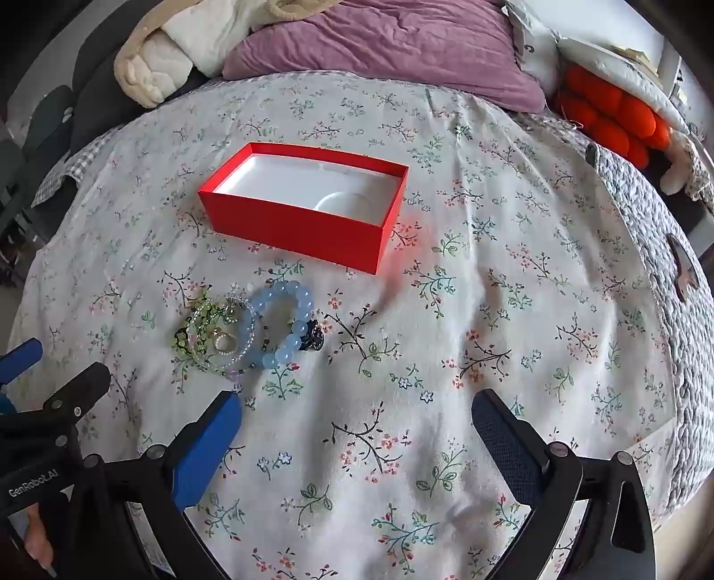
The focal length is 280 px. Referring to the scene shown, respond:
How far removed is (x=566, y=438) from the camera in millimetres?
157

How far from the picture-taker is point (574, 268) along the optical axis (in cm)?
24.1

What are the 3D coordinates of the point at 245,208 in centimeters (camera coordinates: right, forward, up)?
(-9.6, 20.9, 9.0)

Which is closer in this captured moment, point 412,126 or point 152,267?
point 152,267

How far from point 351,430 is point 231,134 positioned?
0.434 metres

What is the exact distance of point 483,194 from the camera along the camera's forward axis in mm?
287

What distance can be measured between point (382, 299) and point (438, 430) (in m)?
0.109

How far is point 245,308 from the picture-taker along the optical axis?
0.213m

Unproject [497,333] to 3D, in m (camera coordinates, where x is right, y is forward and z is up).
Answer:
(0.114, 0.205, -0.015)

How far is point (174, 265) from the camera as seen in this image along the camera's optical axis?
228 millimetres

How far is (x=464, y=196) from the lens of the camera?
11.15 inches

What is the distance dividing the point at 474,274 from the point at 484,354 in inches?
3.12

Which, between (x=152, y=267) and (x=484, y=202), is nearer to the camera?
(x=152, y=267)

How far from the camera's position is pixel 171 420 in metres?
0.163

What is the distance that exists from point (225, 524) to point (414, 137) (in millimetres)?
475

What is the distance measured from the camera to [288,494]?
145 mm

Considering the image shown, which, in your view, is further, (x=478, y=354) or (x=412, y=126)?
(x=412, y=126)

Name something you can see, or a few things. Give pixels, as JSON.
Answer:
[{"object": "pale blue bead bracelet", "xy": [285, 321]}]
